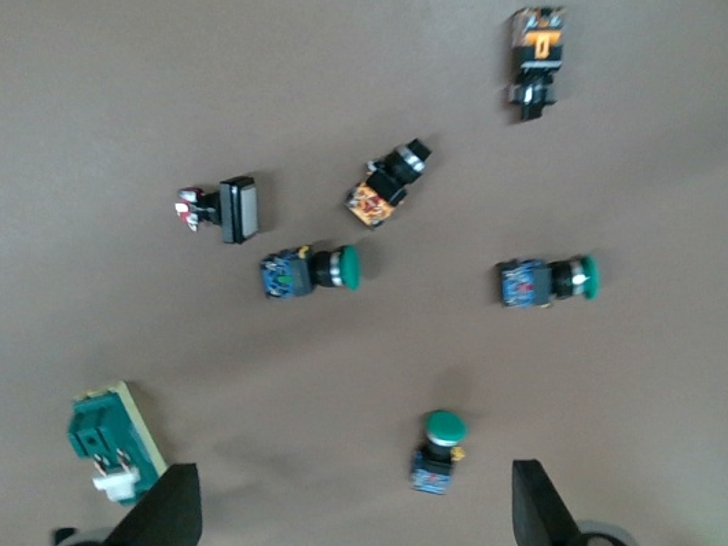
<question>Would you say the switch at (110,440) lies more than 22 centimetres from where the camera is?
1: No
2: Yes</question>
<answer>2</answer>
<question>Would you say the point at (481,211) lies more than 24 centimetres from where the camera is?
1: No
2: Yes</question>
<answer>2</answer>
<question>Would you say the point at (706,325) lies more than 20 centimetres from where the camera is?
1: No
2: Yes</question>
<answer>2</answer>
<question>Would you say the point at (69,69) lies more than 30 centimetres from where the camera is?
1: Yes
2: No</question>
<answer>1</answer>
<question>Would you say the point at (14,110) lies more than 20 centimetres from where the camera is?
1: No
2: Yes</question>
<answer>2</answer>
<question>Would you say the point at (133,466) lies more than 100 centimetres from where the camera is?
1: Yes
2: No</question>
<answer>2</answer>
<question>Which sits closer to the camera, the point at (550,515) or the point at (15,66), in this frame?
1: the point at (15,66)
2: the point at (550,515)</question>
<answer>2</answer>
